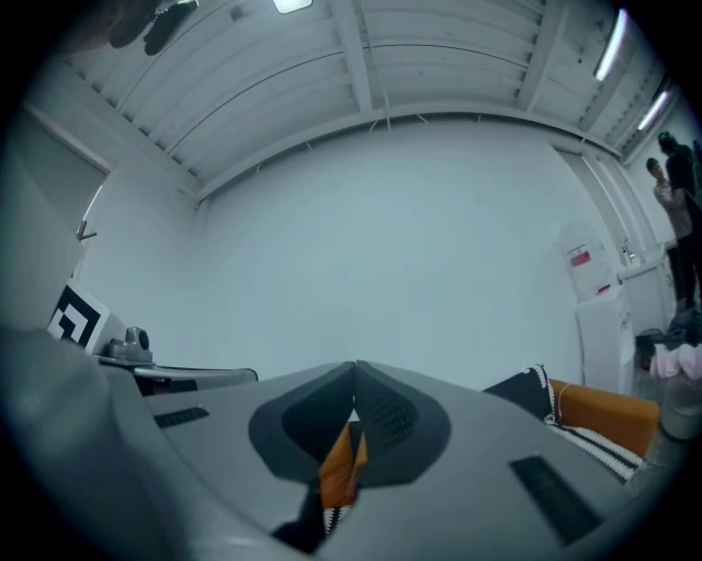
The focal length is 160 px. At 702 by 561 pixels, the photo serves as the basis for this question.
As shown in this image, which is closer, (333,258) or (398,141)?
(333,258)

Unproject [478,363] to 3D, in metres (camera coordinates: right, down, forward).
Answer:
(0.607, 0.406, 0.644)

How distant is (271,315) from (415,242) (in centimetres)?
91.7

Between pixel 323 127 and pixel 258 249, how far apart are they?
3.664 feet

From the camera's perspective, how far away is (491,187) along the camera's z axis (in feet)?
2.727

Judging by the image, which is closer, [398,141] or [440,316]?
[440,316]

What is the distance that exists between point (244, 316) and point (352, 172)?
1227mm

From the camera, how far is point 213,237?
1.202 m

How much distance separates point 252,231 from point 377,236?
92.4 centimetres

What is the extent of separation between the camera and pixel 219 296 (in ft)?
3.366

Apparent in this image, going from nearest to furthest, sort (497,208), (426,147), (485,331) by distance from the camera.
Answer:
1. (485,331)
2. (497,208)
3. (426,147)

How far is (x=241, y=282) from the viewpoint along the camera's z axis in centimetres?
101.0

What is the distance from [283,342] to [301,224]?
740mm

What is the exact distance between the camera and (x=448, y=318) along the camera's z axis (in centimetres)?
73.0

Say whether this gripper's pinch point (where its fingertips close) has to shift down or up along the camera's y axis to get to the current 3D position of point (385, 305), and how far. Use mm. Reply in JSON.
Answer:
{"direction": "down", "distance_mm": 71}

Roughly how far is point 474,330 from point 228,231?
183.6 centimetres

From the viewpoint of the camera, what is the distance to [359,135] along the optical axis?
1.161m

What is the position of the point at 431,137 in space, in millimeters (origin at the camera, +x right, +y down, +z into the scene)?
(629, -1163, 1023)

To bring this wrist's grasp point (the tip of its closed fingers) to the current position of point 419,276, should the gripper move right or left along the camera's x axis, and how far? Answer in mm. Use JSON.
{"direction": "right", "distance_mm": 338}

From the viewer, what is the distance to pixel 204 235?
124.7 centimetres

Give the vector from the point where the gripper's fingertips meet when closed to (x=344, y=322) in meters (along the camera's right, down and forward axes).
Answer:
(-0.040, 0.163, 0.716)

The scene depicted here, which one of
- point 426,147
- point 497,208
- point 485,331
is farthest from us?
point 426,147

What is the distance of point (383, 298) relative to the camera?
2.675ft

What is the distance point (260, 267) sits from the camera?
3.296ft

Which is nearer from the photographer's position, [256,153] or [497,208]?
[497,208]

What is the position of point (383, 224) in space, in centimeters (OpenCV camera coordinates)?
(16.6, -32.2, 91.2)

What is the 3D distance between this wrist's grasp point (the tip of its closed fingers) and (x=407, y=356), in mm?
741
